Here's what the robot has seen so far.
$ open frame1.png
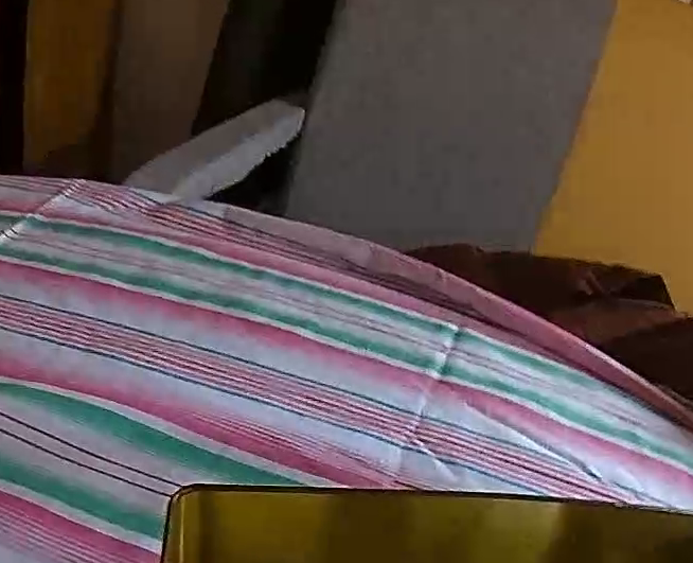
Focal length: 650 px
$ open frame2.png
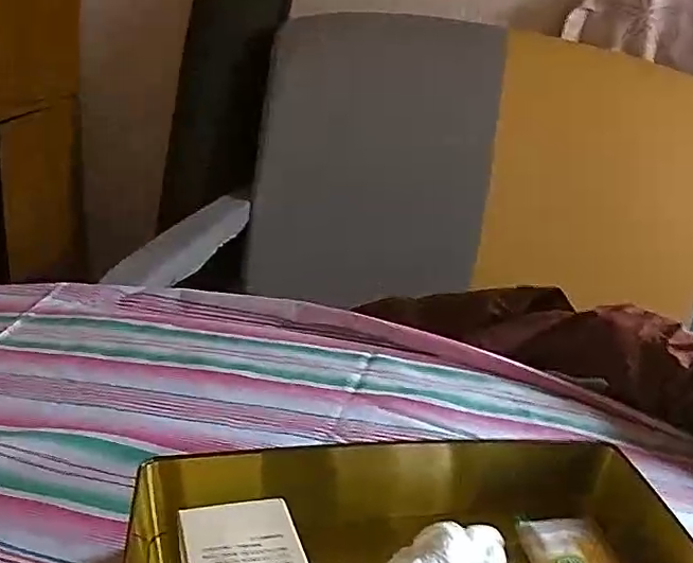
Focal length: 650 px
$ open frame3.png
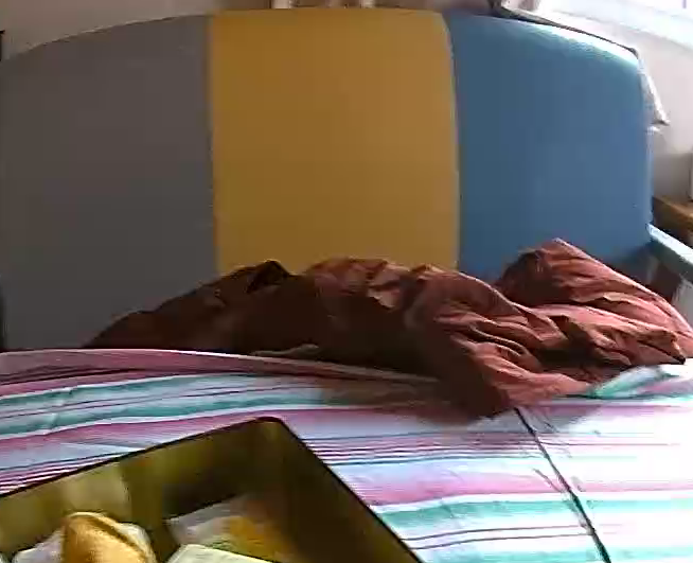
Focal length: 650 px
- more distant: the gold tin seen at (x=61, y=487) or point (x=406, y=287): point (x=406, y=287)
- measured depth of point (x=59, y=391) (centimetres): 49.3
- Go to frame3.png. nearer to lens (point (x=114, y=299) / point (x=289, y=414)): point (x=289, y=414)
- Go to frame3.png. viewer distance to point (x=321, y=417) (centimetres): 45.1
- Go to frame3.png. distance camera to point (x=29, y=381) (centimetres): 51.5
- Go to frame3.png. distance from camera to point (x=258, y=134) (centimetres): 100.4
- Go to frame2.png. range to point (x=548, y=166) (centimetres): 101.0
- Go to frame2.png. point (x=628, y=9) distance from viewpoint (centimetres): 110.4
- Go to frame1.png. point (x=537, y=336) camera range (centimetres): 45.6
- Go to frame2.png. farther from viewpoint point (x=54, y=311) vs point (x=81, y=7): point (x=81, y=7)
